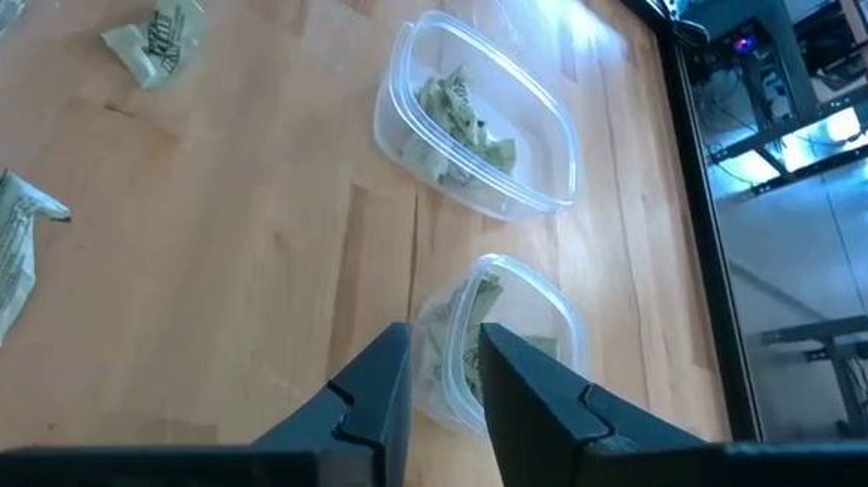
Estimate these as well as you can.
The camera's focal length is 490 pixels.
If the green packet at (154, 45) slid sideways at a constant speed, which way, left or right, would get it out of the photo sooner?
Left.
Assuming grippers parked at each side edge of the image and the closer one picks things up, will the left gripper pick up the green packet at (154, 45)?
Yes.
